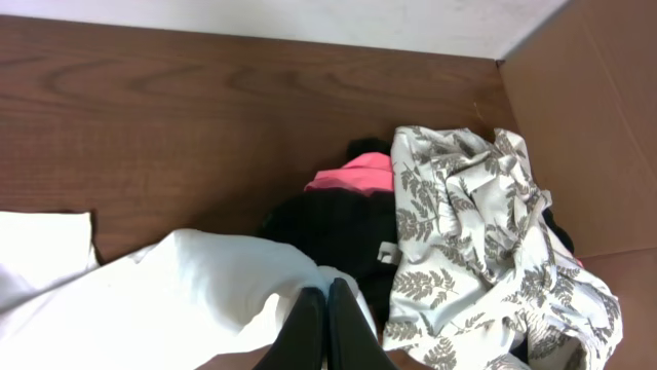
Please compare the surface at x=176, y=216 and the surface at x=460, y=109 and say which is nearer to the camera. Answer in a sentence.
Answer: For the surface at x=176, y=216 versus the surface at x=460, y=109, closer to the camera is the surface at x=176, y=216.
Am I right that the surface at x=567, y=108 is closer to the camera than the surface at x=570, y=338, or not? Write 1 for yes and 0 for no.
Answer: 0
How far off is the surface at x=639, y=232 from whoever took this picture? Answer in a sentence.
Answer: The surface at x=639, y=232 appears at a camera distance of 48.4 centimeters.
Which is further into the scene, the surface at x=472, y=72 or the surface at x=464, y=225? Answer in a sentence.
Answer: Of the two, the surface at x=472, y=72 and the surface at x=464, y=225, the farther is the surface at x=472, y=72.
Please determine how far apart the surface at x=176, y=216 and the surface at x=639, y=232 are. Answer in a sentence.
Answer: The direct distance between the surface at x=176, y=216 and the surface at x=639, y=232 works out to 65.8 centimeters.
